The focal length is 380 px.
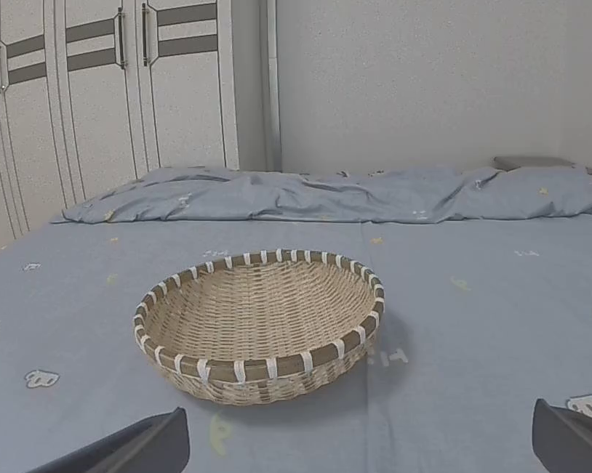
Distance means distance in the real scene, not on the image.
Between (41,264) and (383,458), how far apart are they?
789 mm

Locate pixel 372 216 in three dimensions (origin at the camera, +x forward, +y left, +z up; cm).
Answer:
(89.0, -18.3, 4.8)

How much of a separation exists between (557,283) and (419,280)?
23.7cm

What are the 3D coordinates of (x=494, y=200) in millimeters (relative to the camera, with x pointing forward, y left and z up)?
(875, -506, 94)

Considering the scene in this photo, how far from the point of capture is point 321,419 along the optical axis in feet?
1.101

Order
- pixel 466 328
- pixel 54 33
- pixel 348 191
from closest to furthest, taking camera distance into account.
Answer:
pixel 466 328, pixel 348 191, pixel 54 33

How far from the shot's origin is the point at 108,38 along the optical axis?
4.429ft

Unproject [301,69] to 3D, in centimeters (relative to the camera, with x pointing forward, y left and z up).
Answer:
(179.6, -1.1, 83.5)

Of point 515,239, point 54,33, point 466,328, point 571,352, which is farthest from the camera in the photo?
point 54,33

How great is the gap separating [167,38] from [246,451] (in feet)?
4.797

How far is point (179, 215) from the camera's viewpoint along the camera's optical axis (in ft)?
3.219

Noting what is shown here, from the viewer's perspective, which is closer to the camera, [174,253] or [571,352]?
[571,352]

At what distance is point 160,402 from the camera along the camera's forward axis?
0.371 metres

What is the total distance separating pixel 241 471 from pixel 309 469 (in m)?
0.056

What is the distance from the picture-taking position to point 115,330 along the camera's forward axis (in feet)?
1.652

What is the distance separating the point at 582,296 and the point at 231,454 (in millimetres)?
537

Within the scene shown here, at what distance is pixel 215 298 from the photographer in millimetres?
528

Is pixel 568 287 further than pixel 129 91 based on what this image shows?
No

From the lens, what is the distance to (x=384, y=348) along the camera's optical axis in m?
0.424

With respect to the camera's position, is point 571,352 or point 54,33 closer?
point 571,352

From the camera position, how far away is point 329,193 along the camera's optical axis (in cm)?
96.3

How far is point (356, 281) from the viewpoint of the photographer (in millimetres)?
461

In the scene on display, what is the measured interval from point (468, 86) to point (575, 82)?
571 mm
